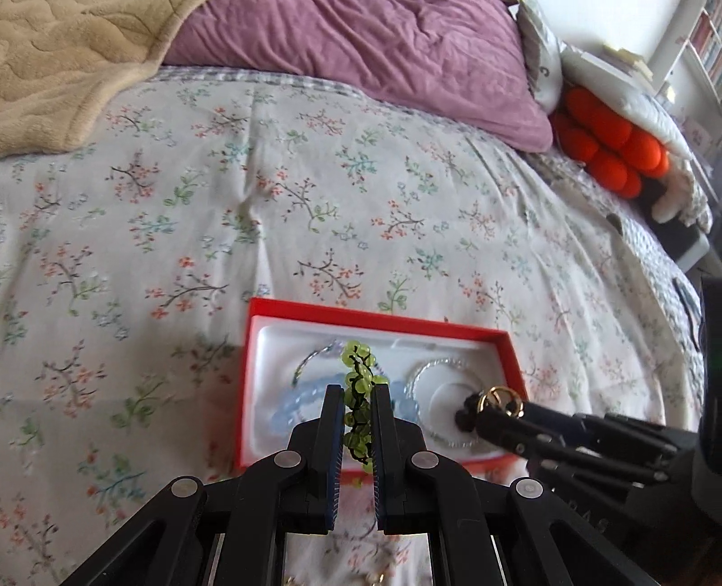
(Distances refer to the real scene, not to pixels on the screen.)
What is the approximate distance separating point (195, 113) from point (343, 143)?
0.173 meters

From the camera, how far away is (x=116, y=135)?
0.795 feet

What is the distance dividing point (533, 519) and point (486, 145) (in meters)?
0.556

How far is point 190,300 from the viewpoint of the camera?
8.30 inches

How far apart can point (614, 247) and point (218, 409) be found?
1.983 ft

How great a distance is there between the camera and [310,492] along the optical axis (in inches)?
2.63

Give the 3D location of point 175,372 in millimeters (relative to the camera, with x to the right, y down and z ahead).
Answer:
(-117, 44, 181)

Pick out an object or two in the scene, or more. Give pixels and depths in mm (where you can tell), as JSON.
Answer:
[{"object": "red jewelry box", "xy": [406, 322], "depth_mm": 206}, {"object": "green bead bracelet", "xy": [358, 369]}]

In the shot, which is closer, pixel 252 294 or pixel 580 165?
pixel 252 294

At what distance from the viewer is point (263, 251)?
257 millimetres

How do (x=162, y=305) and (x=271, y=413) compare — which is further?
(x=162, y=305)

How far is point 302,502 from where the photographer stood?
2.51 inches

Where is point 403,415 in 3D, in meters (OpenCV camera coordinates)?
(0.024, 0.064, 0.180)

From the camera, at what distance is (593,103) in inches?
22.56

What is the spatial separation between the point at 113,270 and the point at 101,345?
6.2 centimetres

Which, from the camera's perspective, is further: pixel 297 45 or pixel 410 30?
pixel 410 30

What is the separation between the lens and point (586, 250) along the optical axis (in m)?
0.432

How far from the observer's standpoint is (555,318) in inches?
13.31
